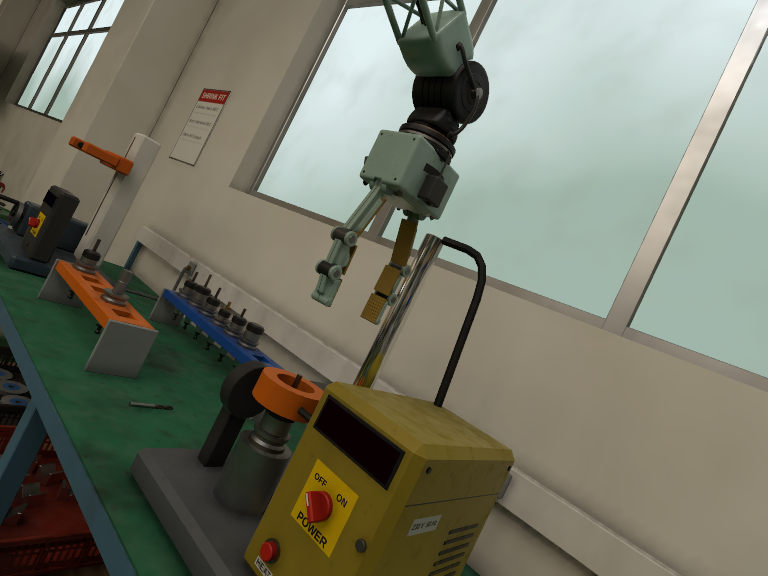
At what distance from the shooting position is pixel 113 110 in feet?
8.578

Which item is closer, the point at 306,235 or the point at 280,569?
the point at 280,569

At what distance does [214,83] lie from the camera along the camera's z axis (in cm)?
250.0

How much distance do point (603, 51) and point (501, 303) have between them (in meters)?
0.839

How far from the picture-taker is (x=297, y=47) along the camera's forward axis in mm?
2111

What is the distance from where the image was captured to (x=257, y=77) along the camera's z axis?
2.243 m

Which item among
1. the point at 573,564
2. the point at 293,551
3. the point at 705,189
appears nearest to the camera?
the point at 293,551

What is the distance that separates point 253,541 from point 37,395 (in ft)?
2.003

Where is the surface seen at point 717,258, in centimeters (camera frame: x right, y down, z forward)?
(75.3, -6.7, 103.1)

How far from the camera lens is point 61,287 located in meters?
1.386

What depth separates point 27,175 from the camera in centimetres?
415.0

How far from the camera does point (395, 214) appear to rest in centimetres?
162.5

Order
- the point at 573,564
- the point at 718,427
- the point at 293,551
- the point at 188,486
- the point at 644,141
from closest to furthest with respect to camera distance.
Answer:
the point at 293,551
the point at 188,486
the point at 718,427
the point at 573,564
the point at 644,141

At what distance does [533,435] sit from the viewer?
1022 mm

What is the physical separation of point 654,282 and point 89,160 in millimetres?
2875

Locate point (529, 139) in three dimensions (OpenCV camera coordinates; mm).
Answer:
(447, -456, 1403)

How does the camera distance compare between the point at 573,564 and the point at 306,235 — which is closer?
the point at 573,564

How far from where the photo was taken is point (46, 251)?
5.057 feet

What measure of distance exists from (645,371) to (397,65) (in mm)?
1502

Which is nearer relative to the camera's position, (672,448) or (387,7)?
(387,7)

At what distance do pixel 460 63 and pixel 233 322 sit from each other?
1100 mm

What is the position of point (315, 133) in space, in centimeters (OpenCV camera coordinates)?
(-30.7, -69.2, 204.4)

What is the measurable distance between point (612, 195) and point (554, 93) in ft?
1.347
